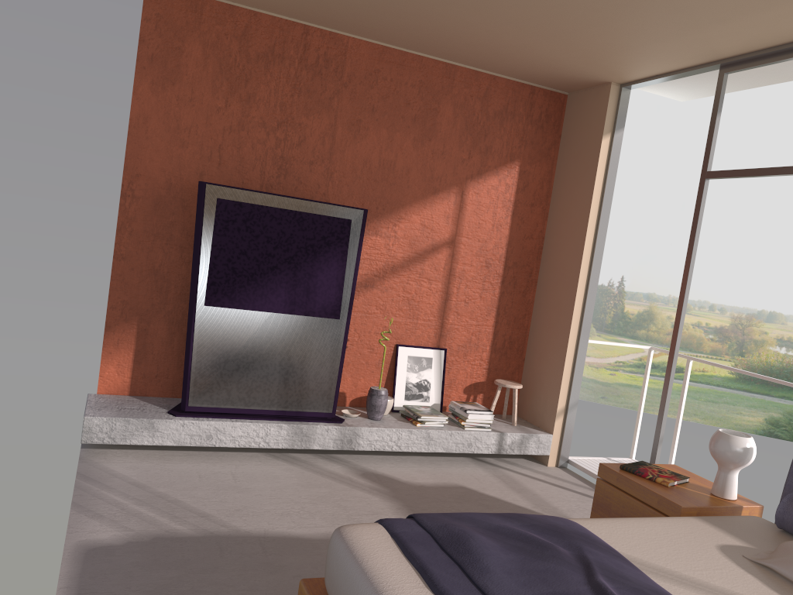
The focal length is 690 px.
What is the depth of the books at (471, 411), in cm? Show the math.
Edges: (448, 409), (493, 413)
True size: about 36.2 cm
Size in pixels = sqrt((493 - 448)^2 + (413 - 409)^2) = 45 px
Depth = focal length * true size / size in pixels = 690 * 36.2 / 45 = 555.1 cm
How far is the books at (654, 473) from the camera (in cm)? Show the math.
Edges: (623, 463), (680, 484)
True size: about 34.0 cm
Size in pixels = sqrt((680 - 623)^2 + (484 - 463)^2) = 61 px
Depth = focal length * true size / size in pixels = 690 * 34.0 / 61 = 384.6 cm
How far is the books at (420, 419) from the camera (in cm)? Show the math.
Edges: (399, 412), (447, 421)
True size: about 38.6 cm
Size in pixels = sqrt((447 - 399)^2 + (421 - 412)^2) = 49 px
Depth = focal length * true size / size in pixels = 690 * 38.6 / 49 = 543.6 cm
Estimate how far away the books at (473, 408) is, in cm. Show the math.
Edges: (449, 407), (491, 410)
True size: about 34.3 cm
Size in pixels = sqrt((491 - 449)^2 + (410 - 407)^2) = 42 px
Depth = focal length * true size / size in pixels = 690 * 34.3 / 42 = 563.5 cm
